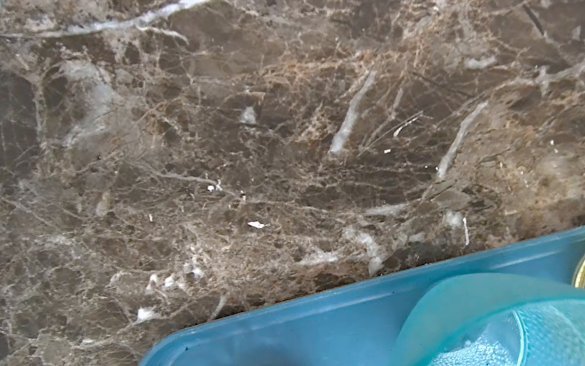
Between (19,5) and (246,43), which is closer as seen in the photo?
(246,43)

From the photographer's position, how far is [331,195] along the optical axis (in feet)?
0.646

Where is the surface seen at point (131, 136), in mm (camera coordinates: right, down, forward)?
(-75, -20, 225)

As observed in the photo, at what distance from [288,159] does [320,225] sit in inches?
1.35

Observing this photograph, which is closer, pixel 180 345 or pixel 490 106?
pixel 490 106

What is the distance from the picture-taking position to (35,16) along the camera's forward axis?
9.49 inches

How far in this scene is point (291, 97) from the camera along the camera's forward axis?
20.5 cm

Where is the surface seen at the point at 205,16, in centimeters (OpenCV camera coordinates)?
(-3.9, -7.6, 21.8)

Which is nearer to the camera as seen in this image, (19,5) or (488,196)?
(488,196)

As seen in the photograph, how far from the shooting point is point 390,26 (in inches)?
7.64

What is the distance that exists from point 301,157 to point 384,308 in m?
0.079

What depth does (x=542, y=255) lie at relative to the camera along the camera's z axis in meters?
0.163

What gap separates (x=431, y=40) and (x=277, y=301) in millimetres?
142

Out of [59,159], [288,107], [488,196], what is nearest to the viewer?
[488,196]

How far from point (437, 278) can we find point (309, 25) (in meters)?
0.131

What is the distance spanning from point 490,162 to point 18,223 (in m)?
0.237

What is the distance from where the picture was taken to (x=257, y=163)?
20.7 cm

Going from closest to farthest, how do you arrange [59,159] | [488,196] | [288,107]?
1. [488,196]
2. [288,107]
3. [59,159]

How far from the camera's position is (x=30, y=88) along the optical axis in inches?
9.44

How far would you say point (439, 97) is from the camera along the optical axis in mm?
186

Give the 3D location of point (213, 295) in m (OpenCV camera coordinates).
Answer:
(-0.037, 0.053, 0.209)

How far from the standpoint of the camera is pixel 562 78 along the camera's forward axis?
170 millimetres

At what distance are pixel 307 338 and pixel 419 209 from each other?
7.9 centimetres
